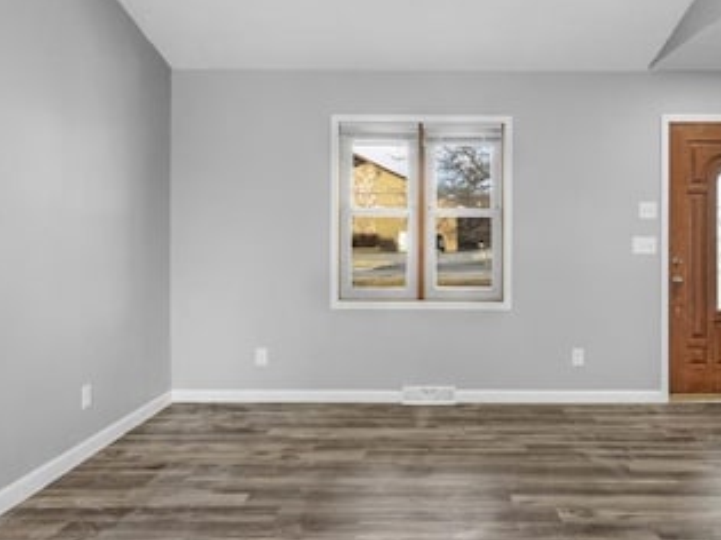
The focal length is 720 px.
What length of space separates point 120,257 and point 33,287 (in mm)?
1038

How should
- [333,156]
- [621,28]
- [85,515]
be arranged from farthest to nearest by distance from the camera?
1. [333,156]
2. [621,28]
3. [85,515]

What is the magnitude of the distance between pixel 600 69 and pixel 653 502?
10.7 feet

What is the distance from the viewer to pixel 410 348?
18.0 feet

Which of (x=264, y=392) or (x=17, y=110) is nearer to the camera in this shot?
(x=17, y=110)

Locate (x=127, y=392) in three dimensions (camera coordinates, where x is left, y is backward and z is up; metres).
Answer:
(1.48, -4.84, -0.78)

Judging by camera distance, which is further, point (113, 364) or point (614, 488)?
point (113, 364)

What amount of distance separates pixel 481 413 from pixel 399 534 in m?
2.23

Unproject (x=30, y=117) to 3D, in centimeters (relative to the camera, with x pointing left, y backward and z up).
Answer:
(159, -364, 75)

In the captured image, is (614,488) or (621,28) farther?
(621,28)

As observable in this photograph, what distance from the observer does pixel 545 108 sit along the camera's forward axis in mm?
5268

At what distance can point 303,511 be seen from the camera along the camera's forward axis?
10.8 ft

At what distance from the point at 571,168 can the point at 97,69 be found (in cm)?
329

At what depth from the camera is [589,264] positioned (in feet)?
17.3

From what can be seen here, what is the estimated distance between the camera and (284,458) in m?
4.13

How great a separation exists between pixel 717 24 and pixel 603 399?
9.09 feet

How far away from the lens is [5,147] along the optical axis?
3.43 m

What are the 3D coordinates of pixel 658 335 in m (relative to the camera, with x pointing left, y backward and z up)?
(-2.26, -5.24, -0.49)

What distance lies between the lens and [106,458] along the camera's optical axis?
13.9ft

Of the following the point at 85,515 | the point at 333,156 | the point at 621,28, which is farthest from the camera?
the point at 333,156

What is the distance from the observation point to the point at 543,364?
17.5 ft

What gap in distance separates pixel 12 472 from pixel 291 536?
1415 mm

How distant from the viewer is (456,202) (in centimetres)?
551
